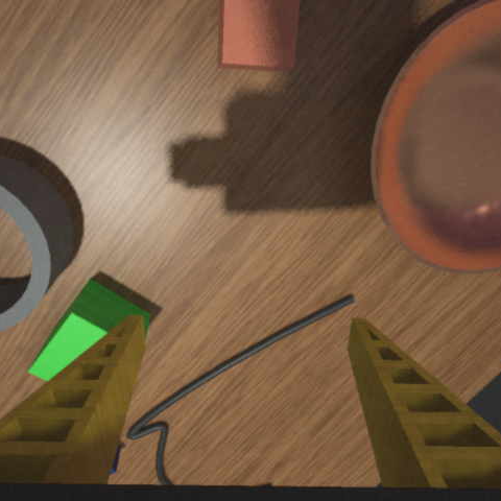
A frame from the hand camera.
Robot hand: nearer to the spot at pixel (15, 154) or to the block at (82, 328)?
the block at (82, 328)
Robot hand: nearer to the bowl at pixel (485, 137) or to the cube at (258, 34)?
the cube
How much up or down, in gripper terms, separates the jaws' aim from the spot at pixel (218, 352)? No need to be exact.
down: 5 in
